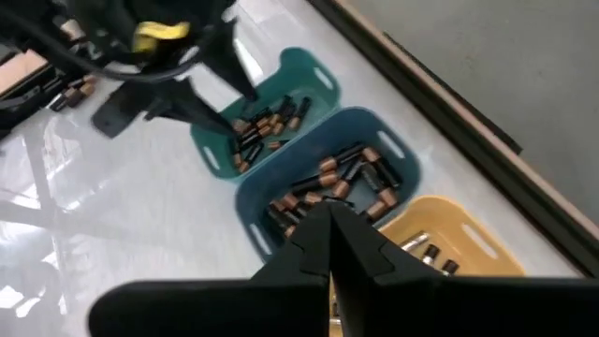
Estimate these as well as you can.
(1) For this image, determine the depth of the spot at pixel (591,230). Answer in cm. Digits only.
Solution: 23.8
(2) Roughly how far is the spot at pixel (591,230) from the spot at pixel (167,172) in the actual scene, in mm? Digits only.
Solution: 432
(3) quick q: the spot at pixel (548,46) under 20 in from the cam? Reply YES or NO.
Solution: NO
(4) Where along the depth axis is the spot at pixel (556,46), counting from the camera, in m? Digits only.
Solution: 1.207
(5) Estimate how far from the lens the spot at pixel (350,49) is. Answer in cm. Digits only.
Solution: 38.5
